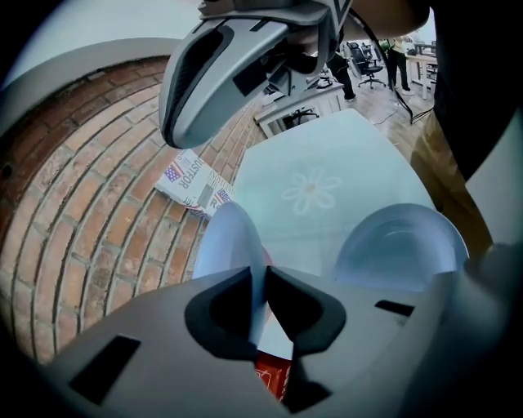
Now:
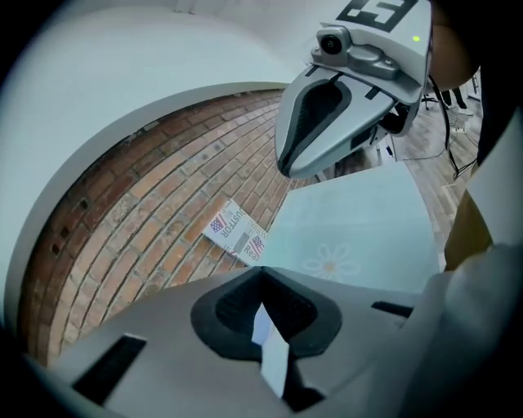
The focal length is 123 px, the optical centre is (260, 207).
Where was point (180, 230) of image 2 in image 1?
[125, 185]
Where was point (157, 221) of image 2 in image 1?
[96, 176]
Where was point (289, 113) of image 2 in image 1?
moved
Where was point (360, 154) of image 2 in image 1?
hidden
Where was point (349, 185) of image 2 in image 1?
[306, 129]
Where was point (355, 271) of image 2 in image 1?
[337, 183]
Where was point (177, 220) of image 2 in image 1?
[121, 172]
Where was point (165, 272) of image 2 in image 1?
[113, 246]
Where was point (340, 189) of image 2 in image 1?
[299, 133]
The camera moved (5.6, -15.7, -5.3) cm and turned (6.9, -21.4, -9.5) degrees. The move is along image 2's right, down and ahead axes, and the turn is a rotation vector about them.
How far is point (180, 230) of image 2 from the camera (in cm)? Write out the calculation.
In image 1: (125, 185)
Lens distortion: too large to triangulate
Estimated depth ~ 40.0 cm
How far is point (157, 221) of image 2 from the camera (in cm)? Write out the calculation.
In image 1: (96, 176)
Lens distortion: too large to triangulate
Estimated depth ~ 35.3 cm
